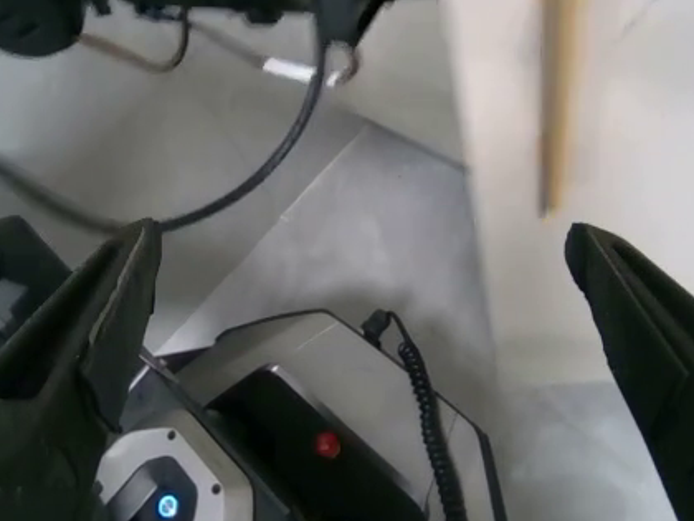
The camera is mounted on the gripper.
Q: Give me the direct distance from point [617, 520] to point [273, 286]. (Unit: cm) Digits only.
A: 65.1
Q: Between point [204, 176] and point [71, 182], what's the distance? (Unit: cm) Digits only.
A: 21.5
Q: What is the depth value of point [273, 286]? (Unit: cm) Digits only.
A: 103.0
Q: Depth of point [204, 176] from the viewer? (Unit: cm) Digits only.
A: 89.1
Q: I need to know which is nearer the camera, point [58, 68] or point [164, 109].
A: point [58, 68]
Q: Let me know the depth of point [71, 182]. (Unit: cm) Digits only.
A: 73.6
